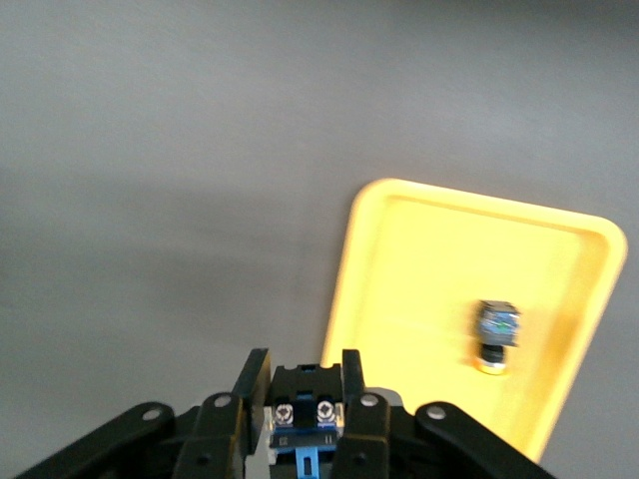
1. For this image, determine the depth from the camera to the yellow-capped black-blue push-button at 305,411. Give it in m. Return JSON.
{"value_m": 0.138}
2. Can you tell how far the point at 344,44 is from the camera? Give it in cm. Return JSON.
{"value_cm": 36.3}
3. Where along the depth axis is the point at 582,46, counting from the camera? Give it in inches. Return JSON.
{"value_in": 13.6}
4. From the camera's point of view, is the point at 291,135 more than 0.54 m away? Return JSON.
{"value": false}
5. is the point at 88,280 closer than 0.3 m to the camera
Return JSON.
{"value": false}
